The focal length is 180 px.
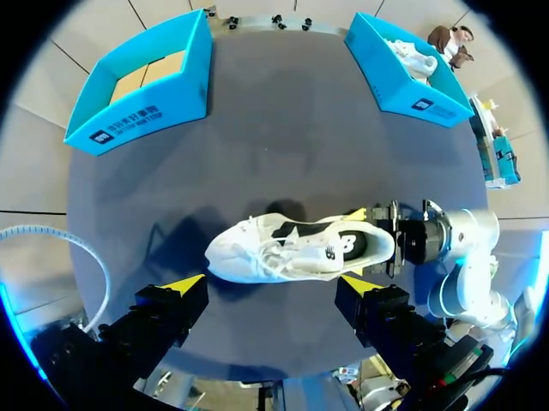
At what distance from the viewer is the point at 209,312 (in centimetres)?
31.3

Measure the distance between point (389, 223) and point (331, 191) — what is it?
0.125 meters

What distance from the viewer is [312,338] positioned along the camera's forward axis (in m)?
0.316

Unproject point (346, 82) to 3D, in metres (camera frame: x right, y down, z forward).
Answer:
(0.182, -0.317, 0.342)

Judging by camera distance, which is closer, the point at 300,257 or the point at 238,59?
the point at 300,257

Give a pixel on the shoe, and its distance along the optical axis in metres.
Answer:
(292, 250), 0.232 metres

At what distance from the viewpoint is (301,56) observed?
13.45 inches

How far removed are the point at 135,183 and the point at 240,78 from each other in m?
0.337

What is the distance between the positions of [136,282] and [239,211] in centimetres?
30.7

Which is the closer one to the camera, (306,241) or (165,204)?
(306,241)

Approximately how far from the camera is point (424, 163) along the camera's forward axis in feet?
1.121

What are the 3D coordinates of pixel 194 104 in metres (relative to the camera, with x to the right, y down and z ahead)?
(-0.147, -0.197, 0.273)

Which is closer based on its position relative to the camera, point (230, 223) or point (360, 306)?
point (360, 306)

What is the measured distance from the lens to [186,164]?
323 mm

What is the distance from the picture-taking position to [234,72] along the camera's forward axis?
13.12 inches

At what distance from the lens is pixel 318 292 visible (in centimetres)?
32.1

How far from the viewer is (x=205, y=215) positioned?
32.1cm

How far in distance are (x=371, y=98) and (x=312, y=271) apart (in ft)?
1.403
